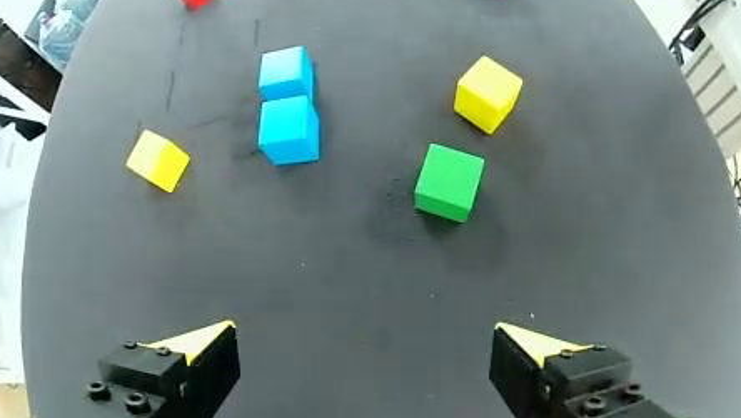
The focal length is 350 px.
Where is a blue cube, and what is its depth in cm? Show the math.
Pixel: (289, 126)
Edge pixels: (289, 99), (289, 164)
Size in pixels = 164 - 99 = 65 px
Physical size ~ 4.0 cm
Depth = focal length * physical size / size in pixels = 350 * 4.0 / 65 = 21.5 cm
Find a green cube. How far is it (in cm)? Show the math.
Pixel: (449, 183)
Edge pixels: (421, 175), (476, 192)
Size in pixels = sqrt((476 - 421)**2 + (192 - 175)**2) = 58 px
Physical size ~ 3.0 cm
Depth = focal length * physical size / size in pixels = 350 * 3.0 / 58 = 18.1 cm
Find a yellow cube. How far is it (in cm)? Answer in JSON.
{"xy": [486, 92], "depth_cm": 18.8}
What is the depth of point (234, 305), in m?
0.198
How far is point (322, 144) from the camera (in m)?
0.225
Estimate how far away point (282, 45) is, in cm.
26.1
